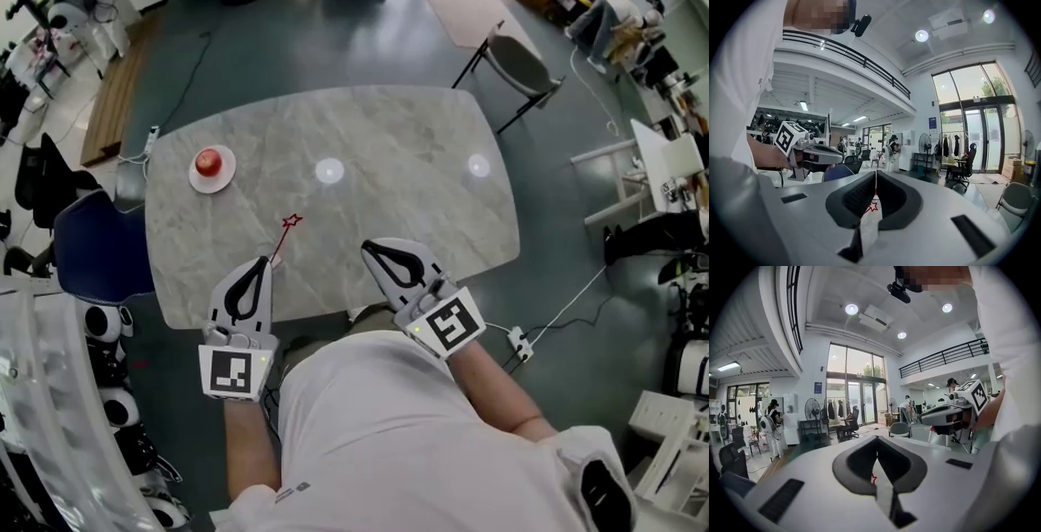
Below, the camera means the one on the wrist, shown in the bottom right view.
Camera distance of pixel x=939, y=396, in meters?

5.160

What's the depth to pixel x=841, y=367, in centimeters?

341.0

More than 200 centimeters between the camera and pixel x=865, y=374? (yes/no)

Yes.

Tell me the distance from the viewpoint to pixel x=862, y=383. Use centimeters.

406.0

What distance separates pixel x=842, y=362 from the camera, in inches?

136.2

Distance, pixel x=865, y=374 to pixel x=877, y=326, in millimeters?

2579

